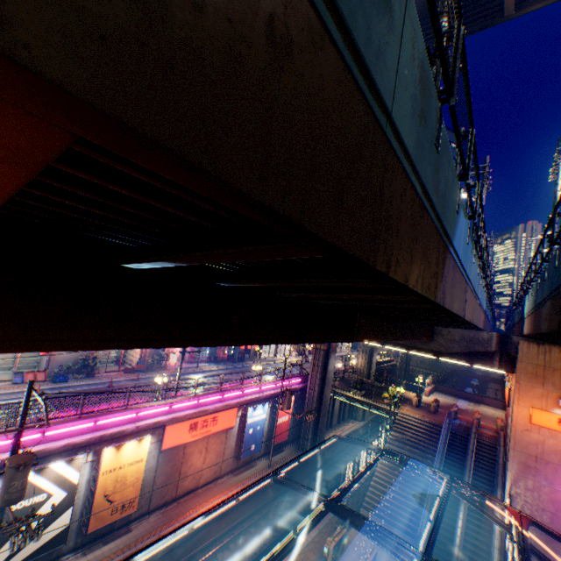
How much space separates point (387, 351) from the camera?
71312 millimetres

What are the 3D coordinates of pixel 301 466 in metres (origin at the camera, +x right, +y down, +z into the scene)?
(2.12, 18.36, 27.64)

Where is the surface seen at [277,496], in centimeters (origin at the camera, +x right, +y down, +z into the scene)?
(-26, 1854, 2406)

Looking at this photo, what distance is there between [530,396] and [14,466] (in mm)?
28832

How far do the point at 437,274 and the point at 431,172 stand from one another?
6.21ft

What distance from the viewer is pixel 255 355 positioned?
42562mm

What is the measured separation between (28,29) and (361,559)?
2300cm

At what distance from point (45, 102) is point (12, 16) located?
179 millimetres

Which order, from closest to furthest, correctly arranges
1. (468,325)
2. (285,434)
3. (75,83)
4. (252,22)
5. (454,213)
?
(75,83) → (252,22) → (454,213) → (468,325) → (285,434)

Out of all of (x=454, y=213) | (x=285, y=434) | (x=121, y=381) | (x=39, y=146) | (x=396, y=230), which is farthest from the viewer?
(x=285, y=434)

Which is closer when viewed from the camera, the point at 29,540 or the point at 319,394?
the point at 29,540

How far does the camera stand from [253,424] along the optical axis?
81.1ft

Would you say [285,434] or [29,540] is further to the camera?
[285,434]

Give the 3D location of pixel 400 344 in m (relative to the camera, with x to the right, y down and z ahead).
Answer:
(11.32, 6.01, 26.55)

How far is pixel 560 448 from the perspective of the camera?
18094 millimetres

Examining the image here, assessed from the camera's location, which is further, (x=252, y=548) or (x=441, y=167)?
(x=252, y=548)

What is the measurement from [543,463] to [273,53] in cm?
2766

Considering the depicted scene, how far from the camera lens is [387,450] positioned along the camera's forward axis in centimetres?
1730

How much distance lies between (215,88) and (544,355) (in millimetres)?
26484

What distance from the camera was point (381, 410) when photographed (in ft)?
100

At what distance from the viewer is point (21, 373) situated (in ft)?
69.6

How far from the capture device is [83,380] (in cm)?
2320

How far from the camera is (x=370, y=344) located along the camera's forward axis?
41375mm
